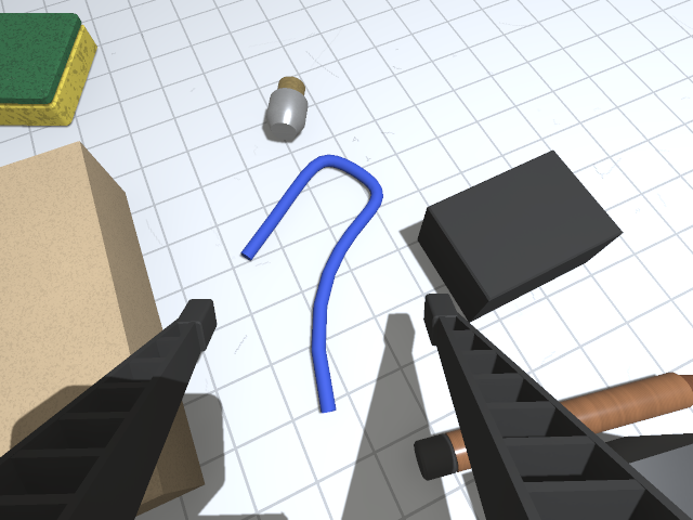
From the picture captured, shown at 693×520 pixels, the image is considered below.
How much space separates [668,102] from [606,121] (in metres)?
0.041

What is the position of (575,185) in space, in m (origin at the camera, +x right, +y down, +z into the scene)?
(0.102, -0.033, 0.194)

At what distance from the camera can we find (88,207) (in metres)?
0.181

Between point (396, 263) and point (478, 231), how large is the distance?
0.046 m

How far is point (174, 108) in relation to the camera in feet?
0.850

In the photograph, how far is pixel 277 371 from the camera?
0.197 metres

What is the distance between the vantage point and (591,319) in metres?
0.205

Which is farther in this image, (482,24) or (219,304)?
(482,24)

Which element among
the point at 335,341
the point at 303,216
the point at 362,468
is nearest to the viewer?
the point at 362,468

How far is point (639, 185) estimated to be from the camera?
0.233 meters

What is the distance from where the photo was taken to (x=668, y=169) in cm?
23.7

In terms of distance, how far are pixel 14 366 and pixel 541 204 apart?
0.215m

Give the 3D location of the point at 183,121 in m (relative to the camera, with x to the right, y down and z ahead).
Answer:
(-0.095, -0.080, 0.255)

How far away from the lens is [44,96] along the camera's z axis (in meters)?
0.233

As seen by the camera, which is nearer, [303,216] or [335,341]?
[335,341]

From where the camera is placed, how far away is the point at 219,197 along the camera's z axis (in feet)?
0.768

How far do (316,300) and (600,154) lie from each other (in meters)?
0.176
